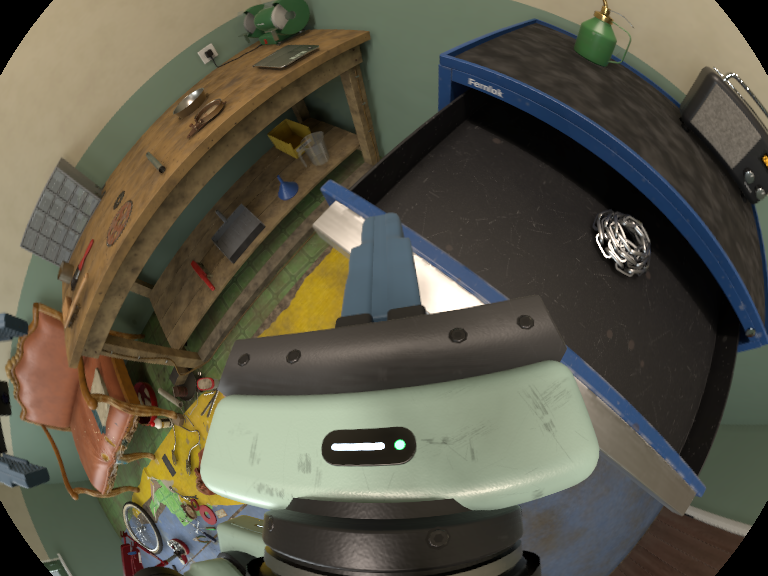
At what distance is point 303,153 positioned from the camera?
129.5 centimetres

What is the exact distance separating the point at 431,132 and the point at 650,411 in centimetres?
48.2

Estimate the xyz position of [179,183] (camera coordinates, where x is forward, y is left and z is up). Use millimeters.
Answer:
(588, 618, 316)

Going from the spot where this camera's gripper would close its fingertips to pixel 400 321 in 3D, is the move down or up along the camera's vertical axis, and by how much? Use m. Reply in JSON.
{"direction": "down", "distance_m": 0.039}

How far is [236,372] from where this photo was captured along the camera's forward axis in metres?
0.07

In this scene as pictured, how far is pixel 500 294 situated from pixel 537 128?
1.164 feet

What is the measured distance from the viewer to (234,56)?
807mm

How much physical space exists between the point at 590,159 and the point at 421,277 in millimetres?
390

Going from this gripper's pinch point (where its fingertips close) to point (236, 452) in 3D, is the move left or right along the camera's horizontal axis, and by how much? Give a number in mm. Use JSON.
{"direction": "left", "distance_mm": 35}

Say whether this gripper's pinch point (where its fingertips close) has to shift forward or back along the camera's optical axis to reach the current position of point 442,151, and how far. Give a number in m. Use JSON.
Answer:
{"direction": "forward", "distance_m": 0.188}

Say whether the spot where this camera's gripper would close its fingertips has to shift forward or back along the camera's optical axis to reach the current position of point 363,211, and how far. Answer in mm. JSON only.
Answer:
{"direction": "forward", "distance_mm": 79}

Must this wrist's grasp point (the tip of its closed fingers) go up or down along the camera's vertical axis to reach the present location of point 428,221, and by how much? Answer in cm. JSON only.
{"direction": "up", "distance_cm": 4.9}

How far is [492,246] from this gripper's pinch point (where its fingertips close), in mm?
186

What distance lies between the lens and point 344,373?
0.06 m

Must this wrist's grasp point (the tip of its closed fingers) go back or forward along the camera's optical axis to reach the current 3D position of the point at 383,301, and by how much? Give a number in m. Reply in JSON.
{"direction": "back", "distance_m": 0.060}

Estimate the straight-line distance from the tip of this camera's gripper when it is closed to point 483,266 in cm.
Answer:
17.1

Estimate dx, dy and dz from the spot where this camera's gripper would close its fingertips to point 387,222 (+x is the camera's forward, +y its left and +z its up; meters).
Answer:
(-0.019, -0.001, 0.003)

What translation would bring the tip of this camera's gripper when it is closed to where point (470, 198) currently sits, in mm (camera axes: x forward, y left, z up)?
(159, -109, 83)

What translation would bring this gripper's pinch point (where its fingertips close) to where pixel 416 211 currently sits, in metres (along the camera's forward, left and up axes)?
(0.162, -0.039, 0.063)

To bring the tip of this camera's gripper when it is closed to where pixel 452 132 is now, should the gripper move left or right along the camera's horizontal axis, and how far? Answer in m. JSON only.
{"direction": "right", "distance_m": 0.104}
